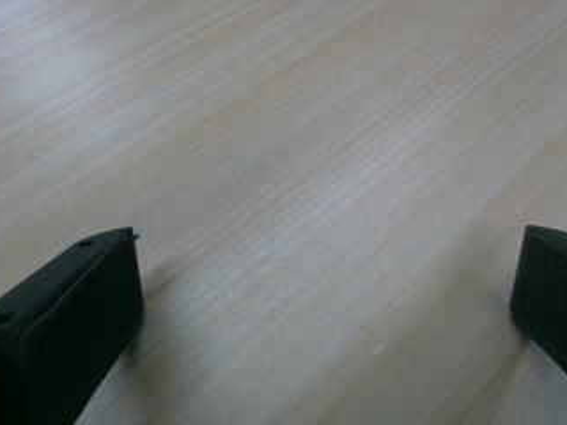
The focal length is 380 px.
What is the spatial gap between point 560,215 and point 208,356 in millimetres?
109

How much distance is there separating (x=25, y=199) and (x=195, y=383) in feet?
0.24

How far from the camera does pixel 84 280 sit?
0.06 meters

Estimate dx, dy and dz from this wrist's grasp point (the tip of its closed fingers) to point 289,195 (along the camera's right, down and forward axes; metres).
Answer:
(-0.012, -0.011, 0.001)

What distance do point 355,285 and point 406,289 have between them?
1.5 cm

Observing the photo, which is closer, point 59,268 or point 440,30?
point 59,268

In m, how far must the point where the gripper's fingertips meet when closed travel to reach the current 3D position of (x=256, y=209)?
0.02

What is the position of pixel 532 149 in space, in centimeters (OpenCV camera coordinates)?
(8.1, -2.0, 12.1)

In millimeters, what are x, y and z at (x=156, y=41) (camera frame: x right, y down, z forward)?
(-47, -64, 144)

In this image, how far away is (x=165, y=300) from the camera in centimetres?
10.2

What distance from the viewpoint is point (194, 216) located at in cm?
11.2

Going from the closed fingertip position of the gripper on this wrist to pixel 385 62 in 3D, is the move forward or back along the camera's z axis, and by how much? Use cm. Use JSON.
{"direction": "forward", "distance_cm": 2.6}

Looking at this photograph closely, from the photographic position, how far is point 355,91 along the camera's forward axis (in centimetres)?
13.1

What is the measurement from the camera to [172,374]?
0.09 m

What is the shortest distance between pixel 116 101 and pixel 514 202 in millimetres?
132

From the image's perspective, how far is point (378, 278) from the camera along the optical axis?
4.03 inches

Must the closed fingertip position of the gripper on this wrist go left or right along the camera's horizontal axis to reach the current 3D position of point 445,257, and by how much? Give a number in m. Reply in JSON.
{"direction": "right", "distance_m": 0.032}

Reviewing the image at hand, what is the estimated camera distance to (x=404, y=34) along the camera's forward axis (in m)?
0.14

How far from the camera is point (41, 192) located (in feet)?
0.37

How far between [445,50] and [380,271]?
0.302 feet

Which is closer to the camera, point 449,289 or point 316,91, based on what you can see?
point 449,289

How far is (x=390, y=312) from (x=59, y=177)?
0.10 metres

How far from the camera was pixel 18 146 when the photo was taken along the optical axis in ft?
0.40

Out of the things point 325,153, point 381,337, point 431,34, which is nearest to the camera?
point 381,337

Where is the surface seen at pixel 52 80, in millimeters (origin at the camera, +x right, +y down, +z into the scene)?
(-81, -46, 135)

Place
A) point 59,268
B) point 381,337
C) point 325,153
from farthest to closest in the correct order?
point 325,153, point 381,337, point 59,268
